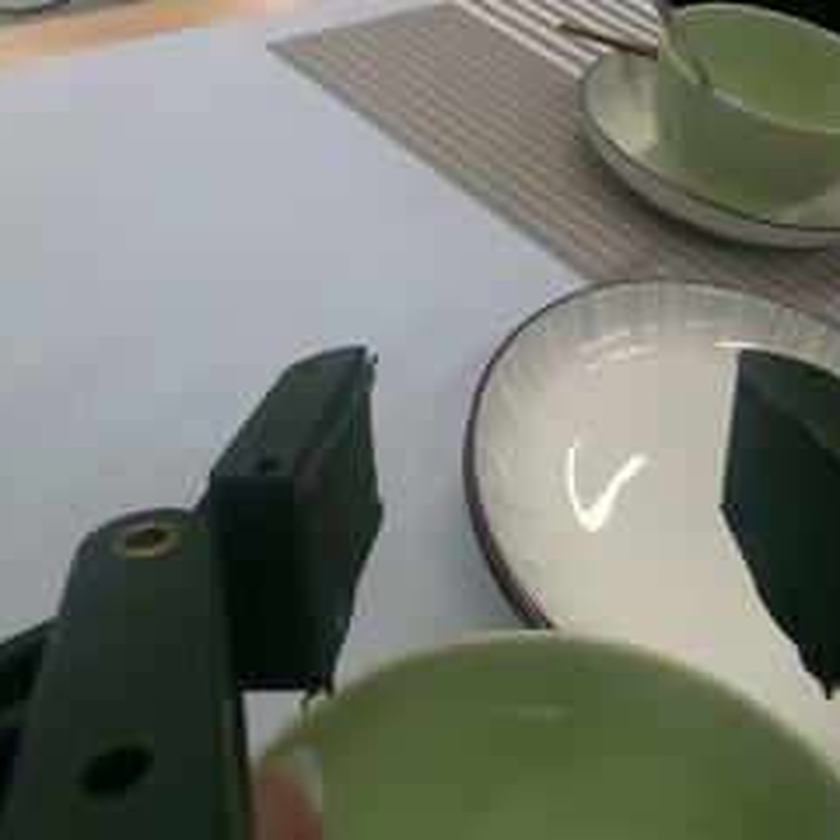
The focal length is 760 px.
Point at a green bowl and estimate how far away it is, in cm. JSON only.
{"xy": [568, 743], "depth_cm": 14.7}
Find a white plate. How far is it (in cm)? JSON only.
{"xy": [603, 369], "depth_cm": 28.5}
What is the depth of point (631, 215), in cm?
38.7
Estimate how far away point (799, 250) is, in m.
0.393
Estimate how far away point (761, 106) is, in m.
0.424
